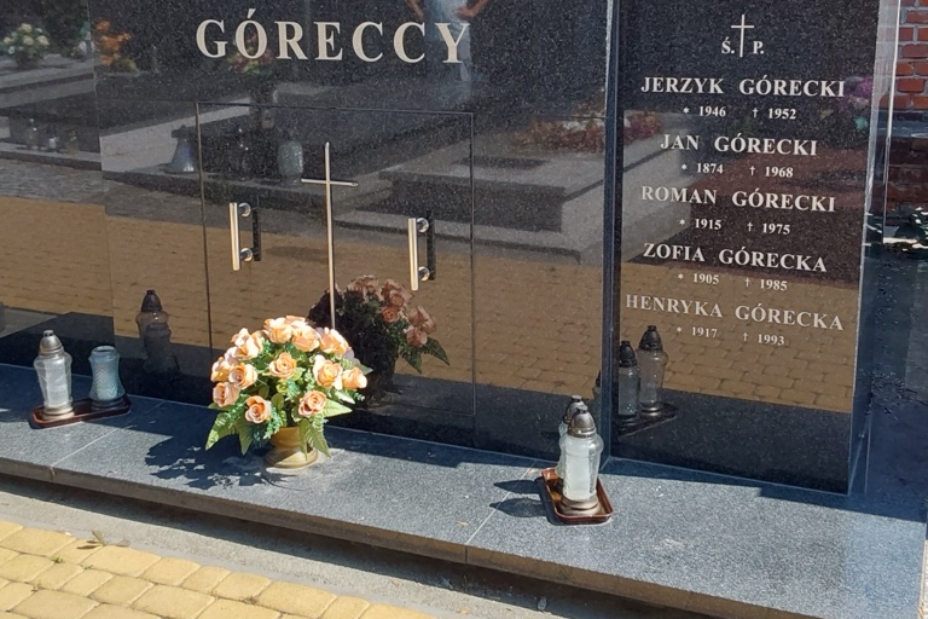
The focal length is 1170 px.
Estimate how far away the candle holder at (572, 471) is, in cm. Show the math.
Edge pixels: (570, 402), (586, 524)
True size ≈ 31.1 cm
Apparent size = √((586 − 570)² + (524 − 402)²) = 123 px
Depth = focal length × true size ÷ apparent size = 1170 × 31.1 ÷ 123 = 295.8 cm
